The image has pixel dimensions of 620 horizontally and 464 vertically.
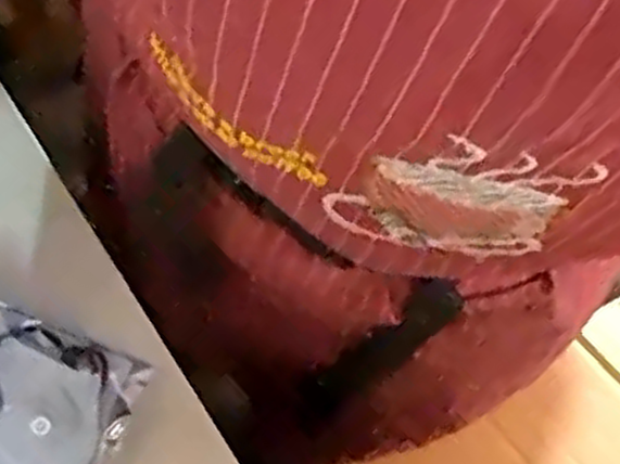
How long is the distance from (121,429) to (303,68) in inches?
10.32

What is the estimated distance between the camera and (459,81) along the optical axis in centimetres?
25.2

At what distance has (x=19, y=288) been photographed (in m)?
0.490

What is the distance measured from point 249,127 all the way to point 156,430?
222 millimetres

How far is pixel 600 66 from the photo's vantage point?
0.238 m

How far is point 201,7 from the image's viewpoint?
0.860 feet

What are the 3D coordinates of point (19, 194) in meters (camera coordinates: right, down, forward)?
(-0.173, -0.022, 0.501)

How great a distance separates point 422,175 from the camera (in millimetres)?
302

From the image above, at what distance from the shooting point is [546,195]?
304 mm

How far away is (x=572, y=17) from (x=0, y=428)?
347mm

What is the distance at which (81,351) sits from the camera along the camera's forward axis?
1.524 ft

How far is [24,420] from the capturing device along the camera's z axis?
0.443m

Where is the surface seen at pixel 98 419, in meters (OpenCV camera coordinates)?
(-0.115, 0.101, 0.450)

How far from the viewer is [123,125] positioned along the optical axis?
0.476 metres

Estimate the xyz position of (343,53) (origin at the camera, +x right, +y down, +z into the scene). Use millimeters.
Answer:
(8, -50, 254)

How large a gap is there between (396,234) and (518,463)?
0.400 metres
